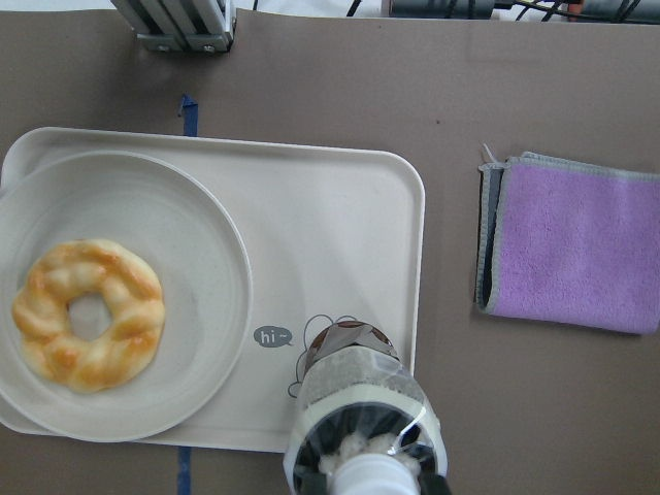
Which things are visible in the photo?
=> A ring-shaped bread, a round plate, a white tray, a folded cloth, a clear bottle-like object, blue tape, some cables and metal equipment on a brown surface are visible.
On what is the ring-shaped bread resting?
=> On a round white plate.
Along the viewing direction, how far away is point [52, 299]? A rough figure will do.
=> 33 cm
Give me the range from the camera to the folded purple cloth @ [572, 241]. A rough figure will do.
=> 35 cm
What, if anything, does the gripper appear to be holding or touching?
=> It appears to be holding a clear, bottle-like object with a white part at the near end.
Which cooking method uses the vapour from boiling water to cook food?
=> Steaming.
